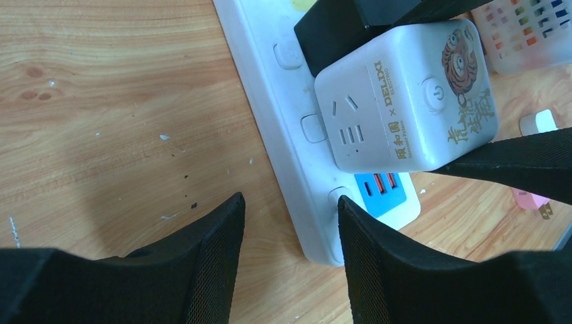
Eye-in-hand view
gripper lateral delta to the black adapter located at (340, 23) (inches; use signs: + is right): 0.9
TCP to the black adapter located at (340, 23) along tool axis (inches): 2.2
gripper lateral delta to the power strip located at (259, 21) (inches; positive means right): -0.7
depth reading for the power strip located at (259, 21) (inches): 6.0
